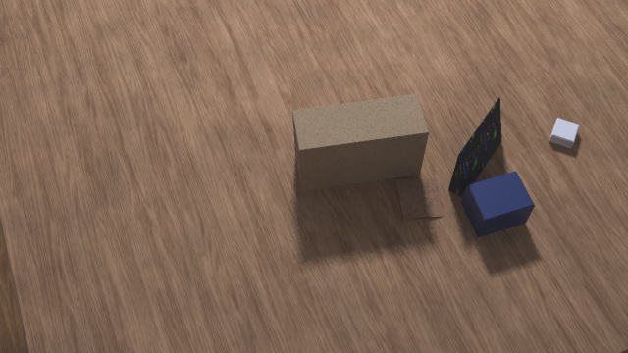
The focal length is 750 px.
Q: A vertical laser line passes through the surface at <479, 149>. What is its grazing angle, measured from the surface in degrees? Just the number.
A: 14
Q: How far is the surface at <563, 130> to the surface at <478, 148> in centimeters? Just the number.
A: 13.7
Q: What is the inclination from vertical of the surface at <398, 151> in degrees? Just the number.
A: 0
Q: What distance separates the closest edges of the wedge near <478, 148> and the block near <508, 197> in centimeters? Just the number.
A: 0.6
